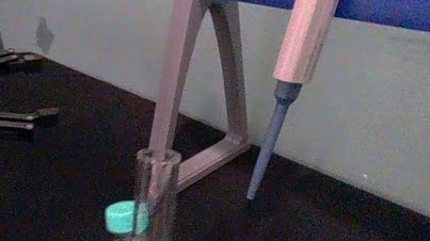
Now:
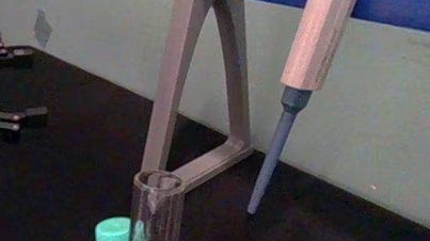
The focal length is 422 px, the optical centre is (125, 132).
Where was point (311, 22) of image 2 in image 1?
[298, 22]
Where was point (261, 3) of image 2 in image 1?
[253, 6]
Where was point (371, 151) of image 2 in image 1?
[361, 142]
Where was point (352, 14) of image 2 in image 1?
[335, 14]
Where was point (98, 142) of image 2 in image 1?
[103, 141]
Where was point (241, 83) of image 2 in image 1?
[237, 81]
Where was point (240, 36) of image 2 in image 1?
[235, 37]
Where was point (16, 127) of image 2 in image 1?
[30, 126]
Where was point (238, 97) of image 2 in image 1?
[235, 95]
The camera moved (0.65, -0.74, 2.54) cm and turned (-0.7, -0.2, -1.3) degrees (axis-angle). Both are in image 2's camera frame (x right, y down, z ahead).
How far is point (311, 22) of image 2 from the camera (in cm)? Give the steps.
Match in image 1: (298, 22)
Lens distortion: small
Without the rotation = (298, 22) rotated by (0.7, 0.2, 1.3) degrees = (303, 20)
Parallax in x = 303 - 311 = -8 px, too small to triangulate
Depth by eye ≈ 24.3 cm
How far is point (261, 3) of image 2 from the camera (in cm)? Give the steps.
Match in image 1: (253, 6)
Lens distortion: small
Without the rotation = (253, 6) rotated by (0.7, 0.2, 1.3) degrees = (258, 3)
Parallax in x = 258 - 261 = -3 px, too small to triangulate
Depth by eye ≈ 44.2 cm
